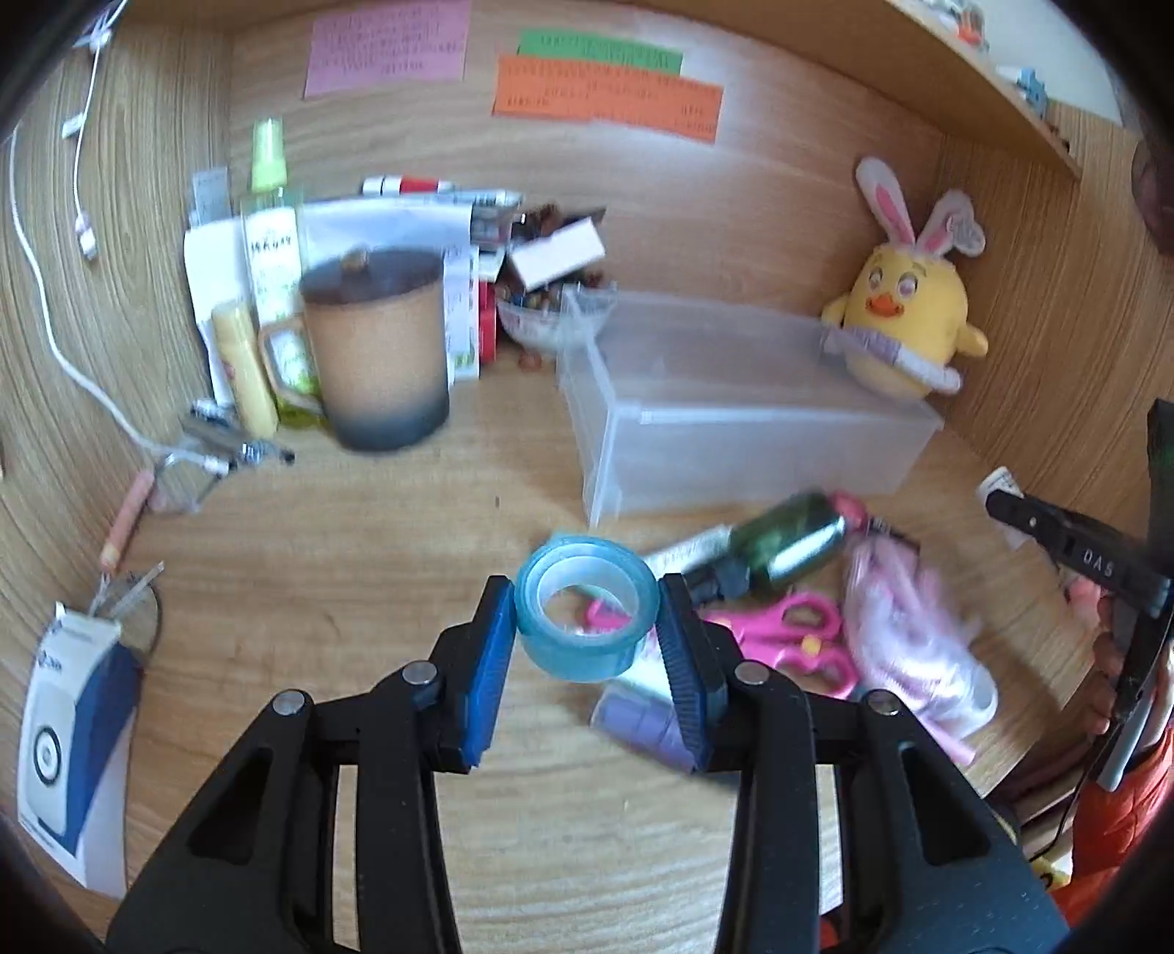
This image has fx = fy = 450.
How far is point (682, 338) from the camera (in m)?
0.352
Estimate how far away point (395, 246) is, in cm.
24.9
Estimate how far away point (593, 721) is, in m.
0.163
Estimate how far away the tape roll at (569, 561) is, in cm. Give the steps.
Real span ≈ 4.0 cm
Opposite edges: (587, 536), (587, 682)
Apparent span = 682 - 536 = 146 px
Distance from the camera = focal length · real span / apparent span = 450 · 4.0 / 146 = 12.3 cm
